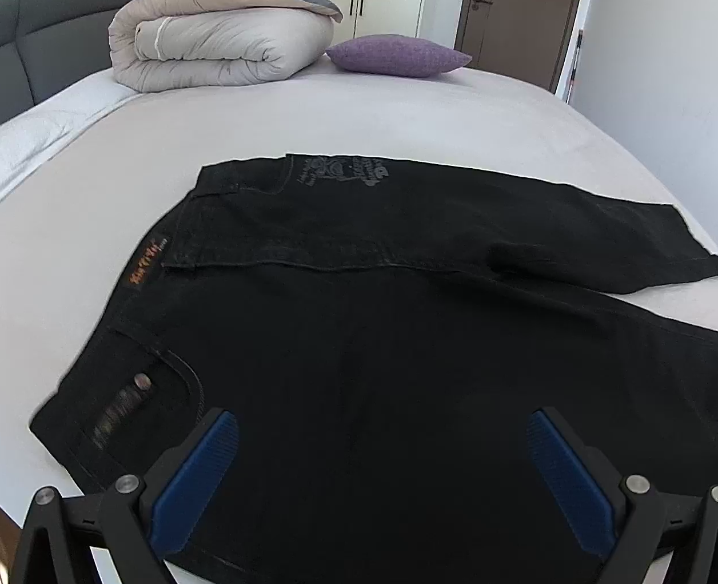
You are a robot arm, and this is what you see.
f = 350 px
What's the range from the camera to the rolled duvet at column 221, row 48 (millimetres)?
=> Close to 765 mm.
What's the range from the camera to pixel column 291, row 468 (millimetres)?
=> Close to 171 mm.
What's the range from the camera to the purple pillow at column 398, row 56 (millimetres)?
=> Close to 897 mm.
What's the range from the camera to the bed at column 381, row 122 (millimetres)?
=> Close to 596 mm.
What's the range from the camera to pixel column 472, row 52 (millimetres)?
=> Close to 2518 mm.
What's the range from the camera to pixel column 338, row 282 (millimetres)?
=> Close to 272 mm.
